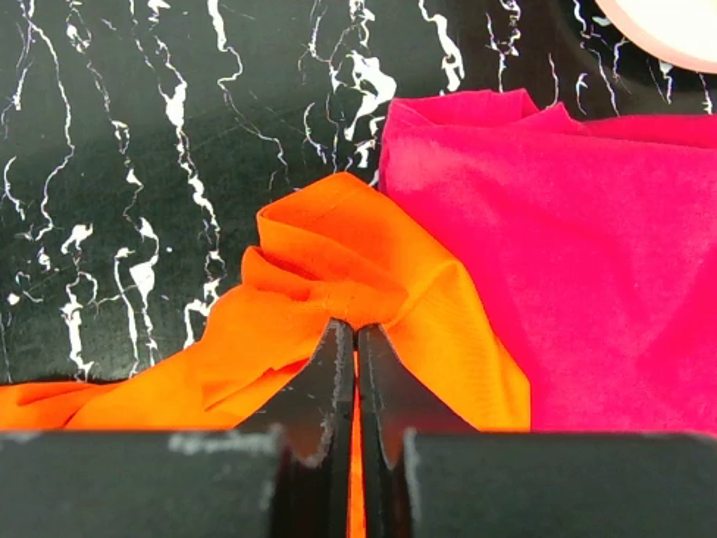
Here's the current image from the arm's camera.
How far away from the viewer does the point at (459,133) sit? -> 28.0cm
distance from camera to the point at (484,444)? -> 3.4cm
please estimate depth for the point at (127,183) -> 35.6cm
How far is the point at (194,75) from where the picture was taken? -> 36.3cm
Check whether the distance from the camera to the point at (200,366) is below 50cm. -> Yes
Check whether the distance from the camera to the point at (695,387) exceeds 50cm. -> No
